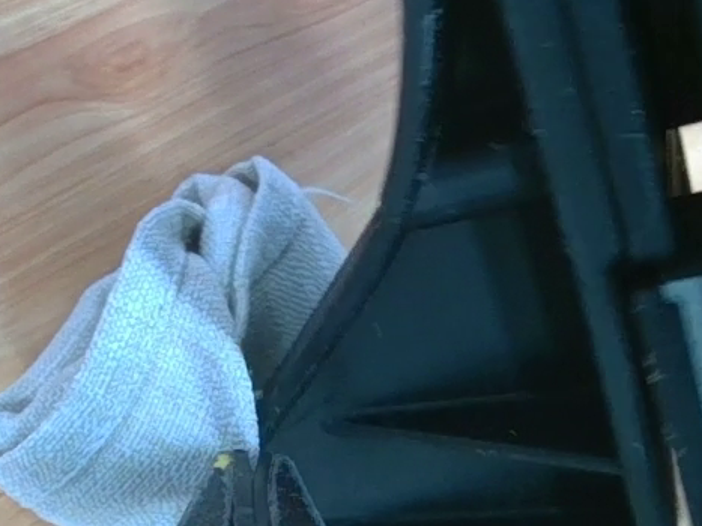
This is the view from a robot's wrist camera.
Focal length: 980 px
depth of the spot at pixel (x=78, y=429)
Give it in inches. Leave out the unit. 5.6
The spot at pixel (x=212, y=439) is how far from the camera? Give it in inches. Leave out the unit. 5.8
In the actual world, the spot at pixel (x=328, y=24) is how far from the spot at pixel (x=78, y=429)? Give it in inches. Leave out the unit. 4.8
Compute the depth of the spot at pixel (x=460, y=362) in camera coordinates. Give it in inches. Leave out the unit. 5.4
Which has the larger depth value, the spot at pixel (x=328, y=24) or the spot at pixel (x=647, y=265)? spot at pixel (x=328, y=24)
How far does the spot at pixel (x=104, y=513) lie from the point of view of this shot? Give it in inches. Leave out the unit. 5.9
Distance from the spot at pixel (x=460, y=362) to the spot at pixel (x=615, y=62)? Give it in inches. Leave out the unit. 2.0
